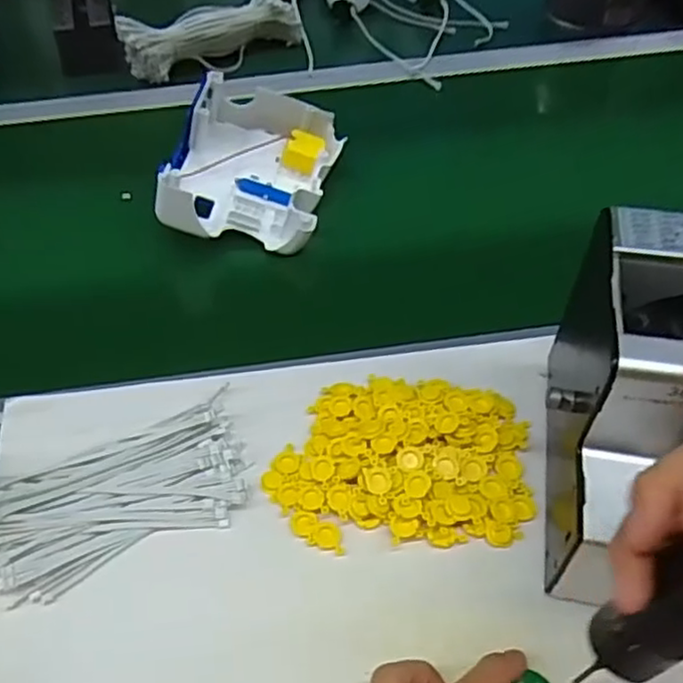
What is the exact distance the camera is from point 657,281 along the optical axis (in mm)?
397

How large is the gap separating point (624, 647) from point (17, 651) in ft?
1.044

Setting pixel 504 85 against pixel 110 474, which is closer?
pixel 110 474

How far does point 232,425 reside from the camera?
1.531 feet

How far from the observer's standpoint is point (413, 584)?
402mm

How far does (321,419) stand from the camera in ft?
1.542

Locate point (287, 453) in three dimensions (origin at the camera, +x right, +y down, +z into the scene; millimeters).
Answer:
(-37, 76, 456)

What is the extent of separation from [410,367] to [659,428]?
0.602 feet

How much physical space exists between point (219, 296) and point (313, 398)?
20.7 cm

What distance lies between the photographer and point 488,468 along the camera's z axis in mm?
443

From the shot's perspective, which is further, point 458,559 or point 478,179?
point 478,179

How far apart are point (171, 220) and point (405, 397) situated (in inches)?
10.15

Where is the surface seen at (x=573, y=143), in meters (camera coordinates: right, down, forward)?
(0.324, -0.276, 0.992)

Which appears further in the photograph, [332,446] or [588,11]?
[588,11]

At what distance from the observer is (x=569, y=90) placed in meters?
0.962

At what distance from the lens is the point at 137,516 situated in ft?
1.381

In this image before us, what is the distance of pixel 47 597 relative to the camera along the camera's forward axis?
38.6 cm

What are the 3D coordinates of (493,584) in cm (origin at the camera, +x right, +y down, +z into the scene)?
(9.0, 14.4, 40.0)

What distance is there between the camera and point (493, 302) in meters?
0.649

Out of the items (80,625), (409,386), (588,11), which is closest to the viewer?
(80,625)

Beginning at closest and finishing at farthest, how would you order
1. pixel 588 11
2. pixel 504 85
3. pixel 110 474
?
pixel 110 474 < pixel 588 11 < pixel 504 85

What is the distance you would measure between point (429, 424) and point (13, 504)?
271mm

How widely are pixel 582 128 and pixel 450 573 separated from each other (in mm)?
772
